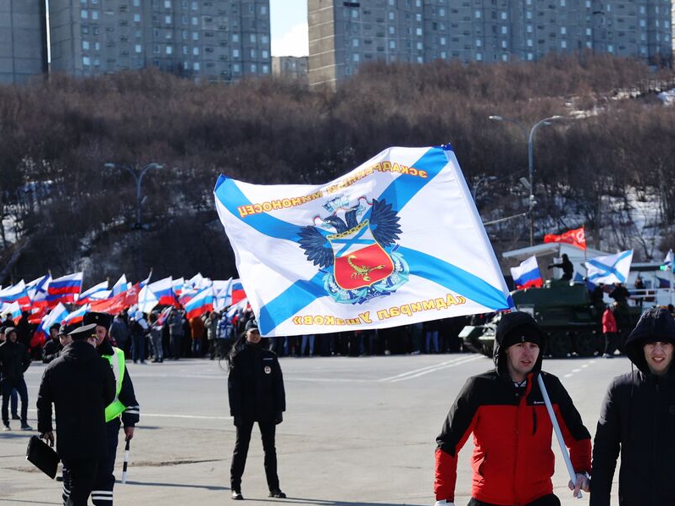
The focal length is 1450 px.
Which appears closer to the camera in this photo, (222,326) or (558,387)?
(558,387)

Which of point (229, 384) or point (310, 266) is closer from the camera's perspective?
point (310, 266)

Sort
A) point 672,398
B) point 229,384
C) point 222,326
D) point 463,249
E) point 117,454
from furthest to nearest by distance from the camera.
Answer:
point 222,326 → point 117,454 → point 229,384 → point 463,249 → point 672,398

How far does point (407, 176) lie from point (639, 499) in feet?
16.4

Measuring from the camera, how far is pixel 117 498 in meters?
14.0

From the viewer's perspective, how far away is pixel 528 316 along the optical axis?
6493mm

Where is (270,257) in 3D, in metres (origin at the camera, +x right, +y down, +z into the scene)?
(-0.50, 0.04, 10.94)

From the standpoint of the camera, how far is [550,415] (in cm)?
630

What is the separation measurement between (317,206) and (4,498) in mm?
5206

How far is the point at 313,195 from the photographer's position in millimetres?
11176

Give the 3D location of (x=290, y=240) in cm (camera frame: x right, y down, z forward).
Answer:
(-36, -9, 1107)

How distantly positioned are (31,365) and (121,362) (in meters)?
34.3

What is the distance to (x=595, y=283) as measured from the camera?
50.1 metres

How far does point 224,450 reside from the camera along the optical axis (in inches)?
728

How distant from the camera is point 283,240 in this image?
1108cm

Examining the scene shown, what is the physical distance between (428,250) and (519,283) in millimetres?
33978

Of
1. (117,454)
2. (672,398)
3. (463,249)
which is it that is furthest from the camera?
(117,454)

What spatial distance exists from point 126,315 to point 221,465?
95.9ft

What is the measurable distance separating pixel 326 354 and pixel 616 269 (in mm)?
10718

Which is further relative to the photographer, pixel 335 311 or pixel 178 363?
pixel 178 363

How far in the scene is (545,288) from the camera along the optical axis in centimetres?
4414

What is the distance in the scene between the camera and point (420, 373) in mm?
34588

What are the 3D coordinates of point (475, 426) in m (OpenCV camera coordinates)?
(0.60, 0.76, 6.28)
